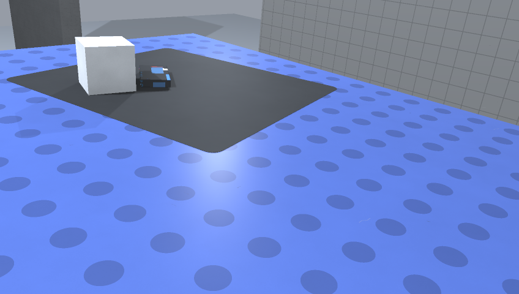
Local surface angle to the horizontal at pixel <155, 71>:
0 degrees
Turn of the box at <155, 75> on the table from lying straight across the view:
75 degrees
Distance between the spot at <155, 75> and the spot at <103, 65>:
86 mm
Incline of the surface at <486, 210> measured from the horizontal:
0 degrees
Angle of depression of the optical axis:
24 degrees
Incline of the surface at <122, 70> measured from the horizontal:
90 degrees
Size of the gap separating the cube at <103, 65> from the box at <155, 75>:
10 mm
